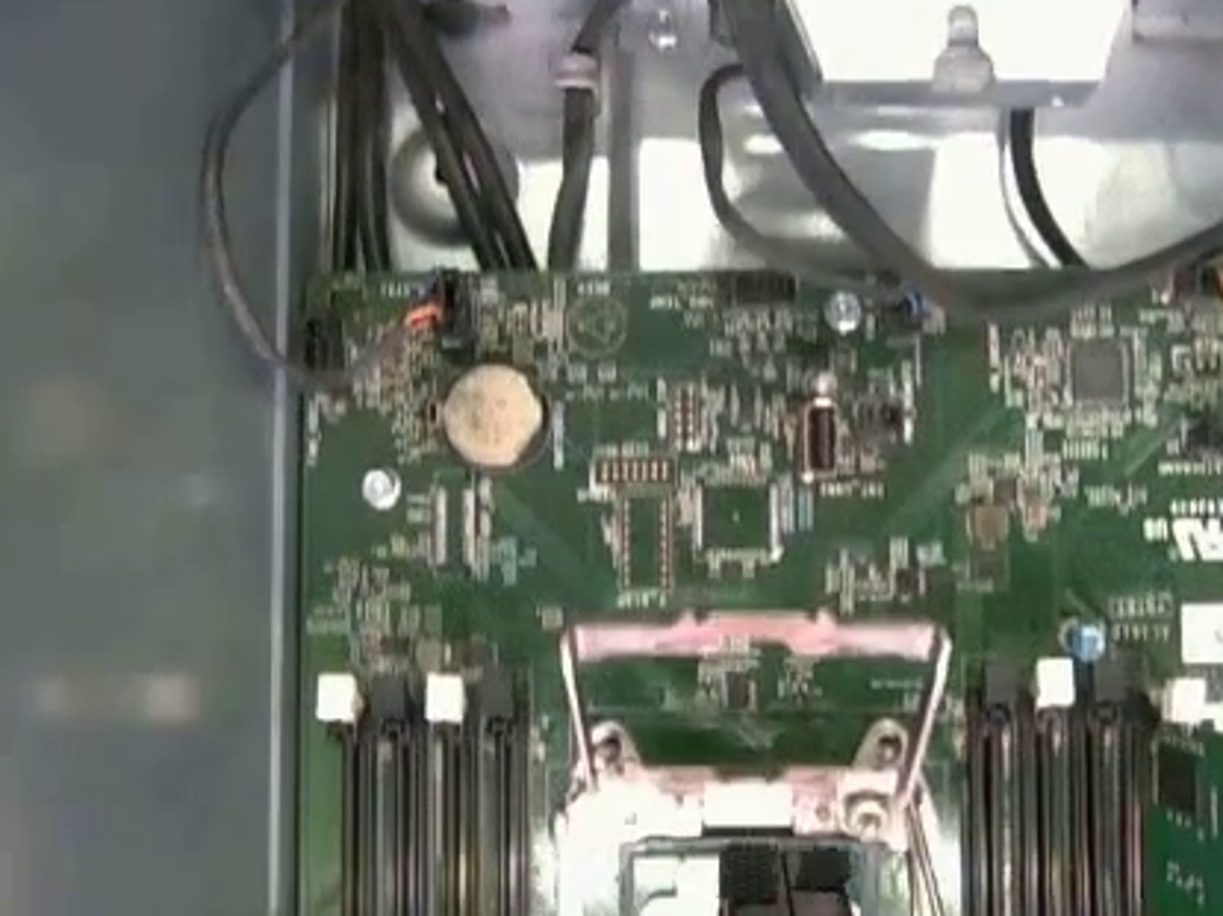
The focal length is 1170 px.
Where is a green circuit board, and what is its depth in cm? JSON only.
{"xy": [752, 428], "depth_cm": 23.8}
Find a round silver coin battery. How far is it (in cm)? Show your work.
Position in the image: (490, 413)
Edge pixels: (456, 452), (531, 377)
Size in pixels = √((531 − 456)² + (452 − 377)²) = 106 px
Physical size ≈ 2.1 cm
Distance from the camera = focal length × physical size / size in pixels = 1170 × 2.1 / 106 = 23.2 cm
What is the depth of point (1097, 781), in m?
0.230
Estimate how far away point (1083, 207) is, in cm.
25.3
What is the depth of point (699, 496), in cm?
23.7
